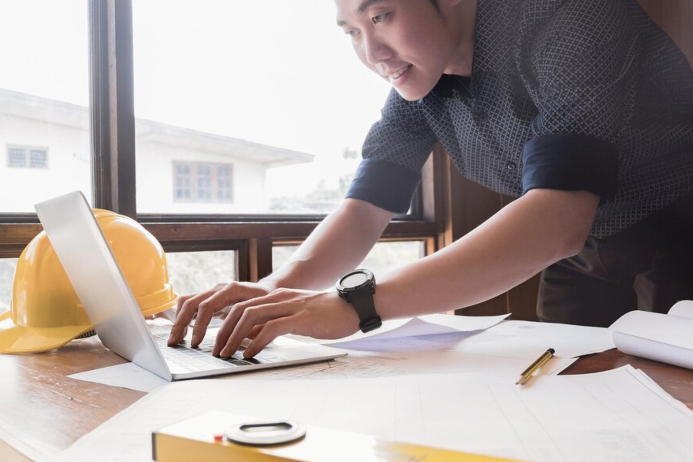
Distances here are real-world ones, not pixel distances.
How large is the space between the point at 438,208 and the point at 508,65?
1.16 metres

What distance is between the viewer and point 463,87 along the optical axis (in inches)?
47.9

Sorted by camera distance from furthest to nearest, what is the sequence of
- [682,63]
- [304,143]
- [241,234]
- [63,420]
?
1. [304,143]
2. [241,234]
3. [682,63]
4. [63,420]

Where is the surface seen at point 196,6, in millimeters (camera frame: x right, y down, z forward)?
(-447, -667, 1697)

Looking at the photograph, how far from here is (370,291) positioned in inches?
30.9

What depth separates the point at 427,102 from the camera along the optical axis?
1325 millimetres

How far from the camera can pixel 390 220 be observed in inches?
55.5

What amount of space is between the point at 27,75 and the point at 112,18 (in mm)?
250

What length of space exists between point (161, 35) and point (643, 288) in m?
1.39

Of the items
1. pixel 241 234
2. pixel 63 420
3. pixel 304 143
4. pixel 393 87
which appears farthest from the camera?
pixel 304 143

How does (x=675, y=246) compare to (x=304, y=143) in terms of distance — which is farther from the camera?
(x=304, y=143)

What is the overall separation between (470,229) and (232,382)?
174 centimetres

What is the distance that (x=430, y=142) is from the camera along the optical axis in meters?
1.40

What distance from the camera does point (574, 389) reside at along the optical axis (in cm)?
54

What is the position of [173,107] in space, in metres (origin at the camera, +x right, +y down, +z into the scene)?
(-0.50, -0.36, 1.64)

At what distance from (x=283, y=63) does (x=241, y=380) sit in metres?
1.49

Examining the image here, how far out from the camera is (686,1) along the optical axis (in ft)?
6.96

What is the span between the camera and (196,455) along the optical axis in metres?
0.34

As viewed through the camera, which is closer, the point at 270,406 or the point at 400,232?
the point at 270,406

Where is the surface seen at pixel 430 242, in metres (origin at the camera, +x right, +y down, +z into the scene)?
(0.33, 0.05, 2.24)

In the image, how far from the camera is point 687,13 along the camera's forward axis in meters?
2.11

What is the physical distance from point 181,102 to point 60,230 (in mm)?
946
